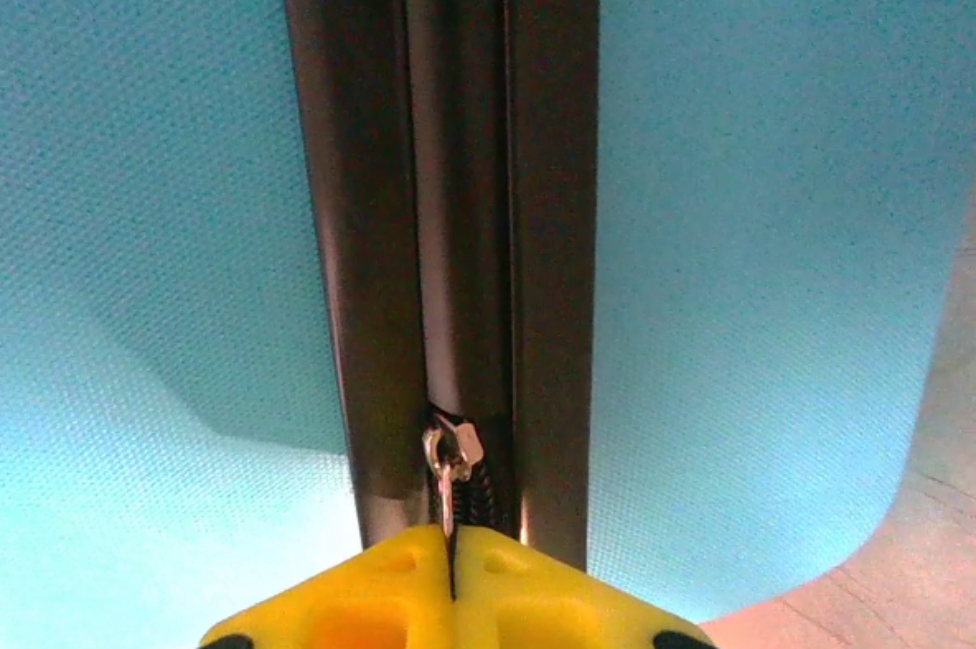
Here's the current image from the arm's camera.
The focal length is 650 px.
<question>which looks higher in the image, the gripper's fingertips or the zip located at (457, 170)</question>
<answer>the zip located at (457, 170)</answer>
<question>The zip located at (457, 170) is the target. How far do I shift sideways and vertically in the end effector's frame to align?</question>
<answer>0.1 centimeters to the right, then 5.3 centimeters up</answer>
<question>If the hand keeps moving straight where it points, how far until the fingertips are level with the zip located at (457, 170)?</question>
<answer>~1.6 centimeters</answer>
